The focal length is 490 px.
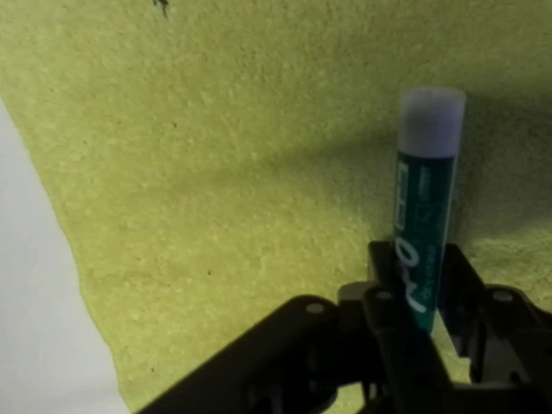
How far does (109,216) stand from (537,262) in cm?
17.0

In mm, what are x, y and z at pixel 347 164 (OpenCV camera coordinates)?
(26, -16, 178)

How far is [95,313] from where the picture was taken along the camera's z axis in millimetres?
230

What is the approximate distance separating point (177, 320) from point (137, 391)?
1.89 inches

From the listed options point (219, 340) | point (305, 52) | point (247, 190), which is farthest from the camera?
point (219, 340)

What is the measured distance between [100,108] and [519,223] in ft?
0.54

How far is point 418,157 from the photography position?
0.449 feet

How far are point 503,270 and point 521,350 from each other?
0.09 meters

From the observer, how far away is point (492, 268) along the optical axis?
0.18 metres

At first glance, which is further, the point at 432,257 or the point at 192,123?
the point at 192,123

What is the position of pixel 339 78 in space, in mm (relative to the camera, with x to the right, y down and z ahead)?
(22, -45, 169)

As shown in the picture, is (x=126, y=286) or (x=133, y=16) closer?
(x=133, y=16)

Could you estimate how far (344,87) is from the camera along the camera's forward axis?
0.17 metres

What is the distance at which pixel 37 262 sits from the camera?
0.23m

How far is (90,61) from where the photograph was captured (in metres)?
0.19

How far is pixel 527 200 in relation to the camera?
0.544 ft

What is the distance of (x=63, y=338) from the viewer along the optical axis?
240 mm

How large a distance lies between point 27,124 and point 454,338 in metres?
0.18

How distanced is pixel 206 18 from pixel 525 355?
0.15 meters

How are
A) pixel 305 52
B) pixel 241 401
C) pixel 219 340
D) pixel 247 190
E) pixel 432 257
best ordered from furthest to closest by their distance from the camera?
1. pixel 219 340
2. pixel 247 190
3. pixel 305 52
4. pixel 432 257
5. pixel 241 401

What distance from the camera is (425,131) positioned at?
13.4 cm

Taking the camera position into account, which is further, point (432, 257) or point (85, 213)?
point (85, 213)

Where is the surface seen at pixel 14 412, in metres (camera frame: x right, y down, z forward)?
(-0.133, 0.105, 0.265)
